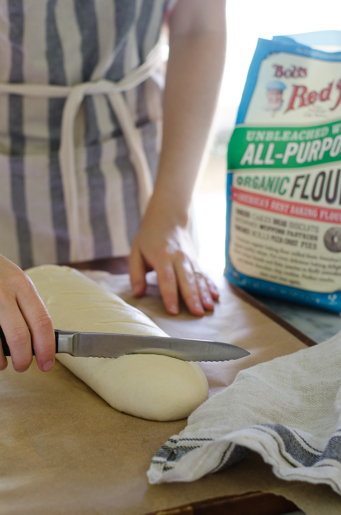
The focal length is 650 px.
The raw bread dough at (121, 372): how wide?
Approximately 3.8 in.
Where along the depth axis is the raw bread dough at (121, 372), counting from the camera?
Roughly 26.9 in.
